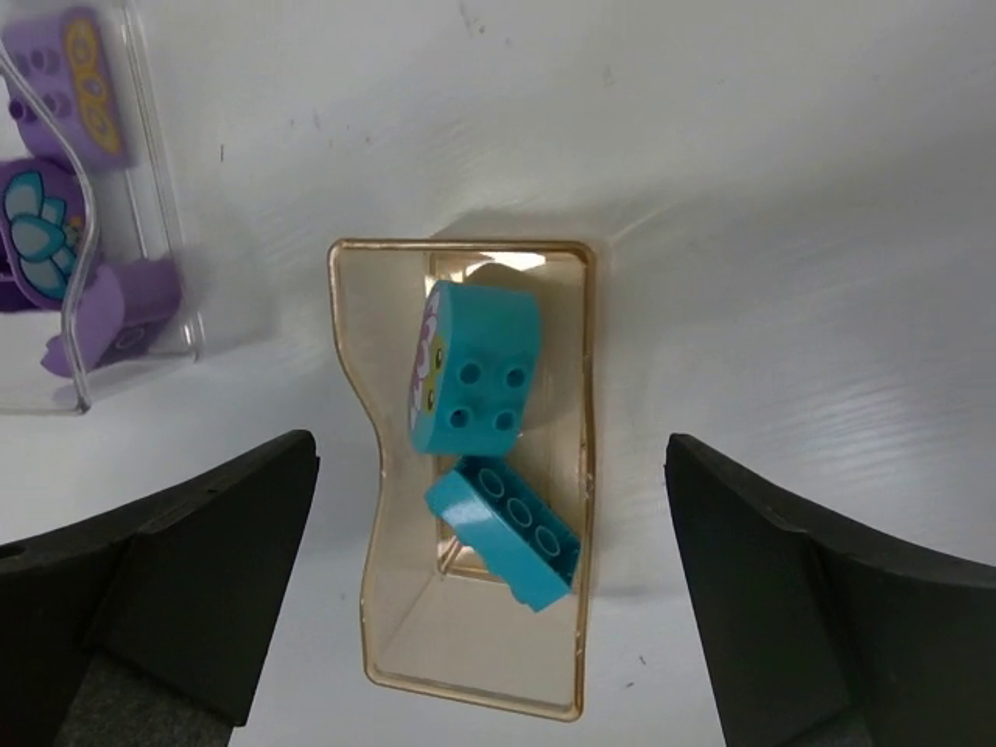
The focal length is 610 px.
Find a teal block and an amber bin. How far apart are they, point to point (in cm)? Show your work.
Teal block: pixel (495, 514), depth ≈ 22.5 cm
Amber bin: pixel (444, 629), depth ≈ 24.8 cm
Offset across the image ≈ 5.7 cm
Depth offset = 24.8 - 22.5 = 2.3 cm
Total distance = sqrt(offset across the image^2 + depth offset^2) = sqrt(5.7^2 + 2.3^2) = 6.1 cm
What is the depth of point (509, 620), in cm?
26.1
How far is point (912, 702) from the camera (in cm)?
6.1
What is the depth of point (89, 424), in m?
0.31
